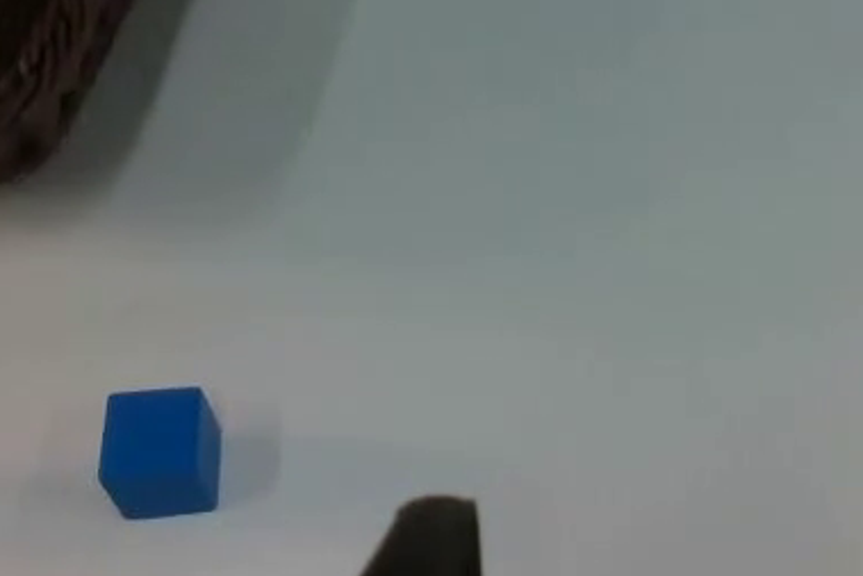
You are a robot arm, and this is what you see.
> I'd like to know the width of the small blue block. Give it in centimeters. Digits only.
3.6
